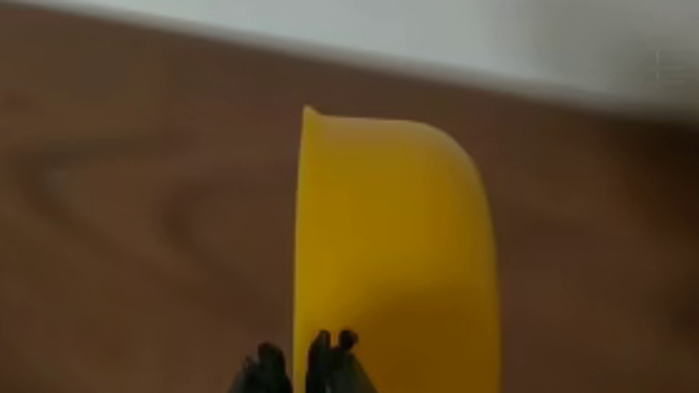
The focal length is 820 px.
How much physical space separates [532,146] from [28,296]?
26.5cm

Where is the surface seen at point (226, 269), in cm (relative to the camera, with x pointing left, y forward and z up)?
(6.1, 40.2, -3.5)

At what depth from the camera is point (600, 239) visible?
386mm

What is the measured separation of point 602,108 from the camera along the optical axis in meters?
0.413

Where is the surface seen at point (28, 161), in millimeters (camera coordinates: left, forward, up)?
(180, 442, 20)

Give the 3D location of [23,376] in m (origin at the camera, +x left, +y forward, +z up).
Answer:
(0.160, 0.392, -0.088)

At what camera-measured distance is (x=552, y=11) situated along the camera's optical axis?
0.363m

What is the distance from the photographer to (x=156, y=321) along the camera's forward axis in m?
0.396

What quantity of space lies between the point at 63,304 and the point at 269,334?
4.29 inches

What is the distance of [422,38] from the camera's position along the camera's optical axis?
41.2 cm

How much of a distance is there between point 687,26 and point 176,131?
254 mm

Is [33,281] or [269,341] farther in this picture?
[33,281]

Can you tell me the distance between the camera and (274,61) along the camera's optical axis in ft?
1.467

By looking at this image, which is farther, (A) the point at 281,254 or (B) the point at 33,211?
(B) the point at 33,211

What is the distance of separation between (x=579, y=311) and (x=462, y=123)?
0.108 metres

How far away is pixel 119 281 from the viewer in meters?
0.406

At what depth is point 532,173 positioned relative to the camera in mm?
403

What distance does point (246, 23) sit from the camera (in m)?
0.447

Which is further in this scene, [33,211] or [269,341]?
[33,211]

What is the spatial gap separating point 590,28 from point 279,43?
0.169 meters

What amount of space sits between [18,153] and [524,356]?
0.947ft
